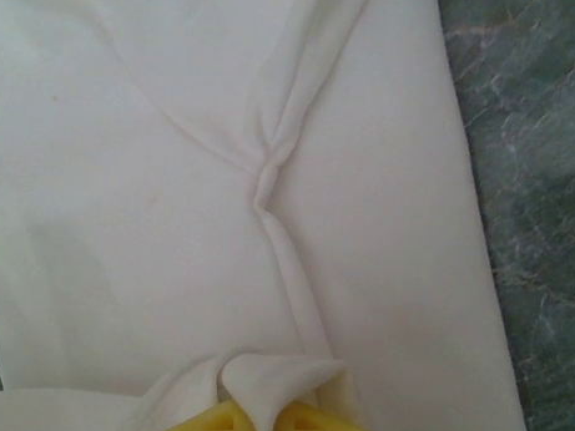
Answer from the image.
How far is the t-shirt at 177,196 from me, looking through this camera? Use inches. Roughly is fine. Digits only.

7

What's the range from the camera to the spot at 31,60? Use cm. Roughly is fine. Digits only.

20

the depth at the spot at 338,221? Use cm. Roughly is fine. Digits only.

14

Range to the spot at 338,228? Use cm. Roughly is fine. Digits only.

14

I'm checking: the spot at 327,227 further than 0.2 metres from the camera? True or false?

False

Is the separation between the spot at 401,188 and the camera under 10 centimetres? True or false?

False

